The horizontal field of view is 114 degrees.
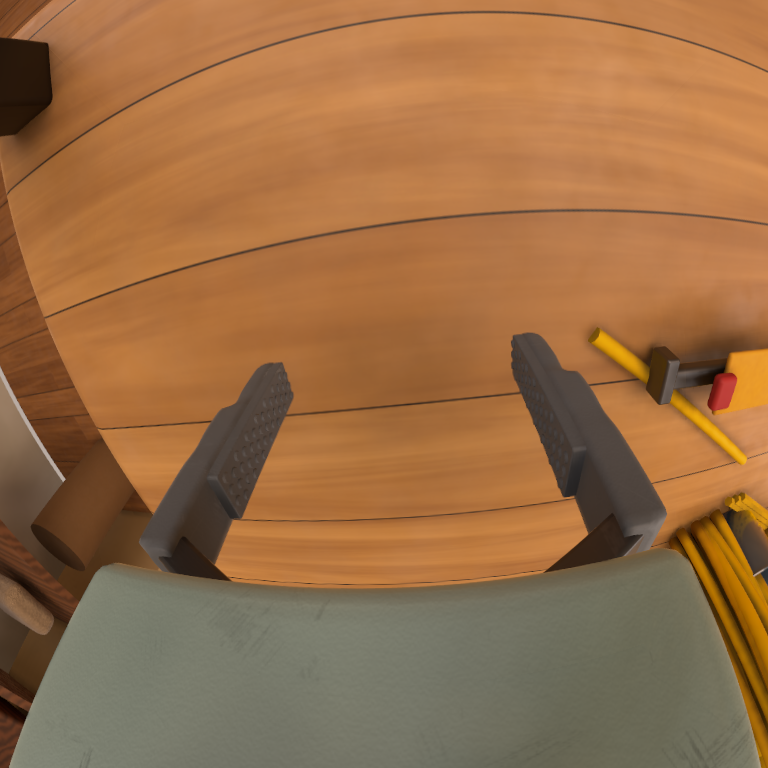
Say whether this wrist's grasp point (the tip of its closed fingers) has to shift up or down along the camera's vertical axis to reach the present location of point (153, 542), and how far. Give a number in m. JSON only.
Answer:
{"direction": "down", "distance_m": 0.040}

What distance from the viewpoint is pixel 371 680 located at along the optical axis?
30mm

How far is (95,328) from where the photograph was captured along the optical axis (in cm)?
20.4

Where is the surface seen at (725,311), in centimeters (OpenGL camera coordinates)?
(21.2, 4.5, -16.9)

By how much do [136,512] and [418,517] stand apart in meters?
1.85

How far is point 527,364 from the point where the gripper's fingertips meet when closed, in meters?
0.05

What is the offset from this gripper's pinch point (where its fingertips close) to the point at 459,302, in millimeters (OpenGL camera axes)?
(33, 34, -50)

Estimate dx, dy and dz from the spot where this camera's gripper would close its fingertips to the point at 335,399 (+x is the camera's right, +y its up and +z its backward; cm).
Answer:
(-3.3, -1.5, -8.5)

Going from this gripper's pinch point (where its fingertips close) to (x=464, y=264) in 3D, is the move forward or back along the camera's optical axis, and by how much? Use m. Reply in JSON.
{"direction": "forward", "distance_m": 0.040}

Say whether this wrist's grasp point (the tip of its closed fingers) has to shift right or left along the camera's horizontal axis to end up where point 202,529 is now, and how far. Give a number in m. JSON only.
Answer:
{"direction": "left", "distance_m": 0.048}

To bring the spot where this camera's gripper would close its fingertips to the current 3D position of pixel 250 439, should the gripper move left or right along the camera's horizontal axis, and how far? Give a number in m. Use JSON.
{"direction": "left", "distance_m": 0.043}

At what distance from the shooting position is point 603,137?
0.13 metres

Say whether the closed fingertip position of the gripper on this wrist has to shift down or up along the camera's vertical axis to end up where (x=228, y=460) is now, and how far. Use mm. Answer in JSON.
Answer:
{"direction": "down", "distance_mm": 26}

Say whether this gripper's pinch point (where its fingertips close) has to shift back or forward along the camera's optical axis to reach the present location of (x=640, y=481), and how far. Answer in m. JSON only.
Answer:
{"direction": "back", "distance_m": 0.073}

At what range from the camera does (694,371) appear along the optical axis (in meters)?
0.17

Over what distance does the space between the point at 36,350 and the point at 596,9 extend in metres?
1.80

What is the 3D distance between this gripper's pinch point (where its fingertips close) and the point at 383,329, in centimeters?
6.5

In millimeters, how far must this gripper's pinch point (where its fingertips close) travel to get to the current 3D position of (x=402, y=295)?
63

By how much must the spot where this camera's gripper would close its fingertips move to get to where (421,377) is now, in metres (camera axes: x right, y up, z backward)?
(0.016, -0.002, -0.074)

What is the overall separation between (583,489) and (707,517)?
343mm
